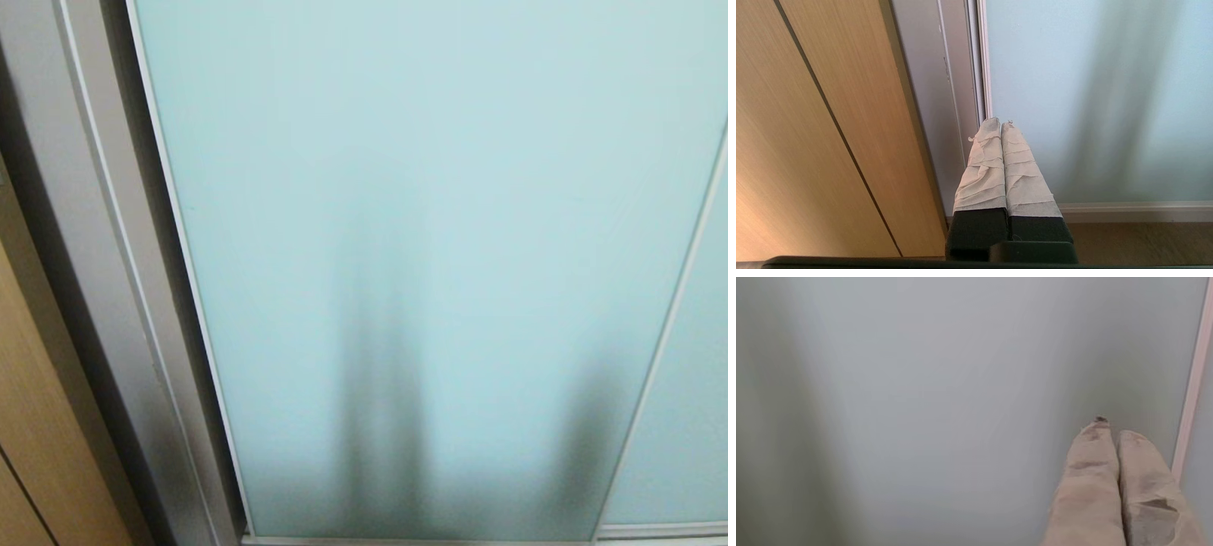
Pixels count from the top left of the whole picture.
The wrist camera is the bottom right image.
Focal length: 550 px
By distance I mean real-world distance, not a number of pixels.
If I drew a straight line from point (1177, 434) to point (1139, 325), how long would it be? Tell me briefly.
distance from point (1177, 434) to point (1139, 325) is roughly 122 millimeters
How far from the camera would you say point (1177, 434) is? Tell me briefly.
The depth at point (1177, 434) is 529 millimeters.
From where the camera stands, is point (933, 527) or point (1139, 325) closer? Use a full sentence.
Of point (933, 527) and point (1139, 325), the one in front from the camera's view is point (1139, 325).
